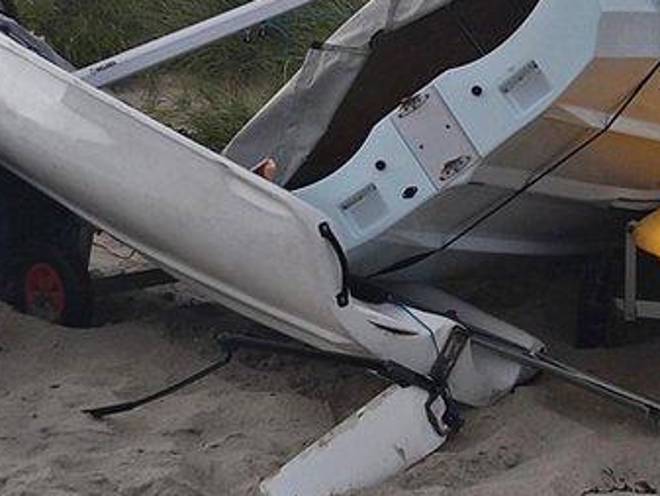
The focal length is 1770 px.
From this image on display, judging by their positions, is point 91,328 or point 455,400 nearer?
point 455,400

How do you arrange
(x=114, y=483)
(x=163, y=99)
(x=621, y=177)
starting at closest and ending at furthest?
(x=114, y=483)
(x=621, y=177)
(x=163, y=99)

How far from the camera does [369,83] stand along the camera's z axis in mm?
6020

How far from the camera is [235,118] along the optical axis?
297 inches

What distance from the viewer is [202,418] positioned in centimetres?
491

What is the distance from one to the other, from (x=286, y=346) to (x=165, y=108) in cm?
310

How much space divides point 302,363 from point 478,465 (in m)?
0.93

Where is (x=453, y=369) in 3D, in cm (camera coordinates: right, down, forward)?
(33, 32, 481)

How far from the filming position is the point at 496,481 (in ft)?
14.6

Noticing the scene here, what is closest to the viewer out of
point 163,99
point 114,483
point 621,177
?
point 114,483

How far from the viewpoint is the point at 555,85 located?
15.8 ft

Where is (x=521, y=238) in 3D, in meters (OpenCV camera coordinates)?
(0.58, -0.03, 5.45)

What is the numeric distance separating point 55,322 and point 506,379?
1614 millimetres

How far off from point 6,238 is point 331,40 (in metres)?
1.29

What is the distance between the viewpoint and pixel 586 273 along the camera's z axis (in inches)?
215

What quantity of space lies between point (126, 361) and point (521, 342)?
1.21 metres

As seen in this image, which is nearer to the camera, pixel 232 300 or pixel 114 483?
pixel 114 483

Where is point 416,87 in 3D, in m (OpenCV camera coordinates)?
(0.29, -0.55, 6.09)

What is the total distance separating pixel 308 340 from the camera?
195 inches

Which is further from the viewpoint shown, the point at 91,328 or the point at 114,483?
the point at 91,328

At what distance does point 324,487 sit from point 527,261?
1562mm

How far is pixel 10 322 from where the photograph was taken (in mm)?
5668

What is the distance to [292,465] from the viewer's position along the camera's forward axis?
4296 millimetres
